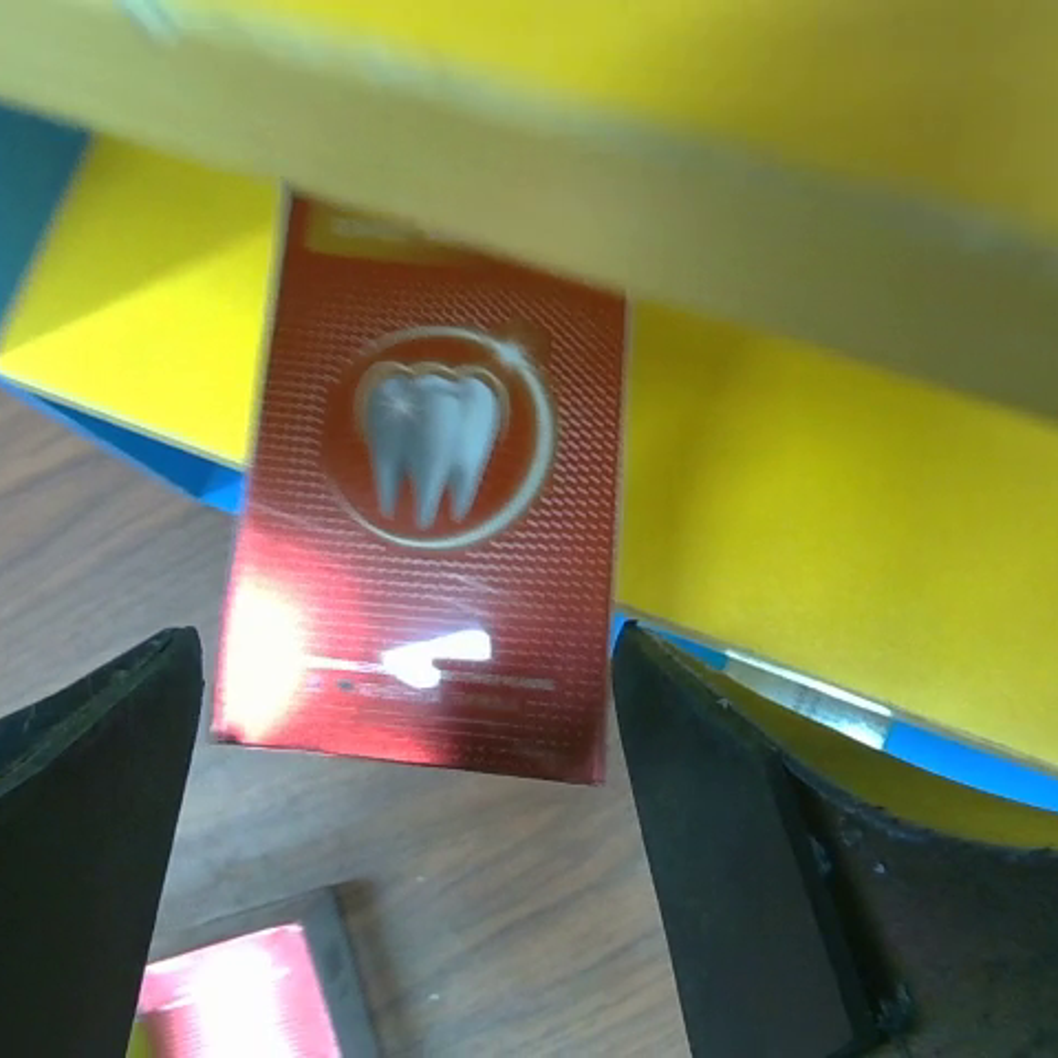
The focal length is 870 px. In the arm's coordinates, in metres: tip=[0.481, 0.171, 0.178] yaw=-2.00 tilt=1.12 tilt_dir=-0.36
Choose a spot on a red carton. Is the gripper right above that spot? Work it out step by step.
Red carton: at (426, 556)
Spot straight below the gripper: (404, 646)
Gap right in the picture ≈ 0.007 m
Gap up in the picture ≈ 0.011 m
Picture right, in the arm's axes = (cos(yaw), sin(yaw)) = (cos(-2.00), sin(-2.00)) = (-0.416, -0.909)
Picture up, in the arm's axes = (-sin(yaw), cos(yaw)) = (0.909, -0.416)
Move = gap right · picture right + gap up · picture up = 0.007 · (-0.416, -0.909) + 0.011 · (0.909, -0.416) = (0.007, -0.011) m
Target = tip + move = (0.481, 0.171) + (0.007, -0.011) = (0.488, 0.160) m
Length of the move = √(0.007² + (-0.011)²) = 0.013 m
Lined up (within 0.02 m)? 0.013 < 0.02, so yes
